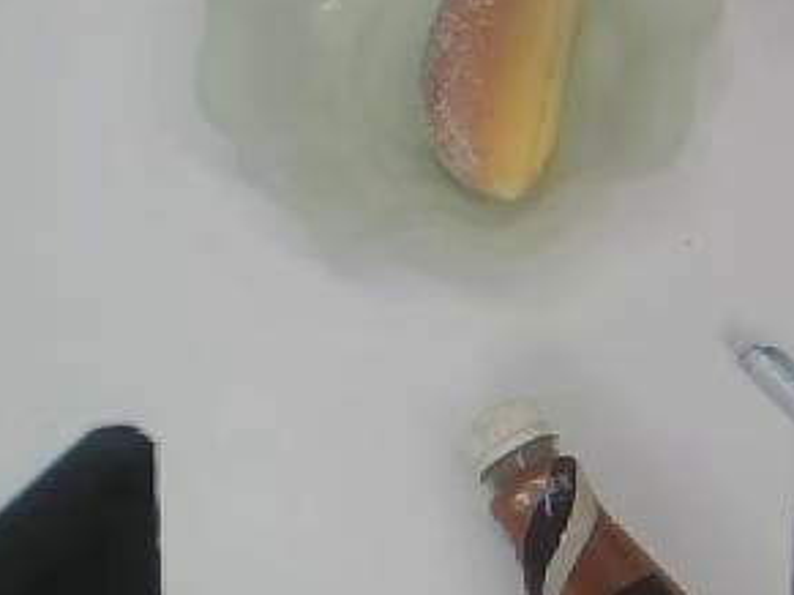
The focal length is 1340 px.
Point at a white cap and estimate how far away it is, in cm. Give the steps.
Location: (508, 427)
Edge pixels: (472, 448), (538, 410)
Size in the image = √((538 − 472)² + (448 − 410)²) = 76 px
Actual size ≈ 2.9 cm
Depth = focal length × actual size / size in the image = 1340 × 2.9 / 76 = 51.1 cm
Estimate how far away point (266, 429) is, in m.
0.540
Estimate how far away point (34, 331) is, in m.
0.559
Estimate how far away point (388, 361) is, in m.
0.551
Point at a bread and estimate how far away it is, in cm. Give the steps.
Location: (500, 39)
Edge pixels: (425, 55), (565, 81)
Size in the image = √((565 − 425)² + (81 − 55)²) = 142 px
Actual size ≈ 5.8 cm
Depth = focal length × actual size / size in the image = 1340 × 5.8 / 142 = 54.7 cm
